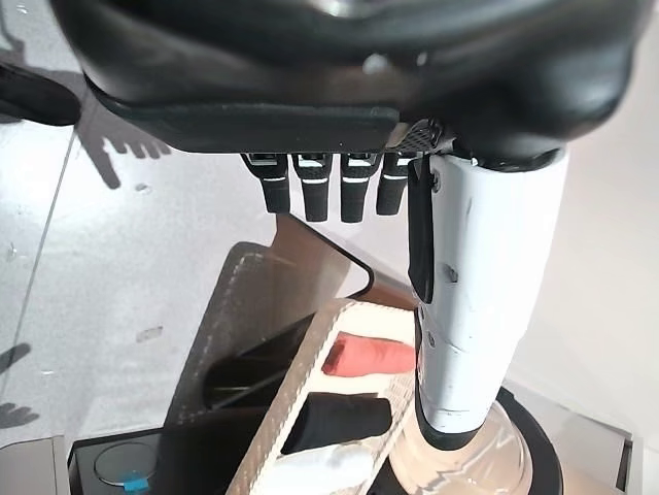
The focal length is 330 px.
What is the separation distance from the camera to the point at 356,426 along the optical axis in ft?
1.786

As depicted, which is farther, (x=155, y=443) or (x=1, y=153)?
(x=155, y=443)

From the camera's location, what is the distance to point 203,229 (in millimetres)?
658

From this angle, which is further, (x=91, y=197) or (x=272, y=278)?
(x=272, y=278)

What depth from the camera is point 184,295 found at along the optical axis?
0.666 metres

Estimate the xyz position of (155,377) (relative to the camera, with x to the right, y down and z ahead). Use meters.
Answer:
(-0.366, 0.271, 0.669)

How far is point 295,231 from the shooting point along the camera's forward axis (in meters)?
0.795

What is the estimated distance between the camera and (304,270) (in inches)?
33.07

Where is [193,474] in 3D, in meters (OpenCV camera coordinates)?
(-0.268, 0.427, 0.614)

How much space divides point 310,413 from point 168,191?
1.465 feet

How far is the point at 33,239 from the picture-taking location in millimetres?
502

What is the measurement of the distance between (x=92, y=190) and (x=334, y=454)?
1.964 ft

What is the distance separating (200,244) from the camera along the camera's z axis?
0.662m

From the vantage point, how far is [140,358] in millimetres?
642

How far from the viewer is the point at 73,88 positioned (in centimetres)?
48.7

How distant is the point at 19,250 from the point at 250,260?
373mm

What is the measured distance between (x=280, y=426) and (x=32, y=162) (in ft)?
1.688

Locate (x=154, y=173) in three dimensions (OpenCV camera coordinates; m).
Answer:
(-0.320, -0.119, 0.582)

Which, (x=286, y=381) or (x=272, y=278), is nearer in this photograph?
(x=286, y=381)

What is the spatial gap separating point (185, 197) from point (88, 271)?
199 mm

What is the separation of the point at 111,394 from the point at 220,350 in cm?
20.7
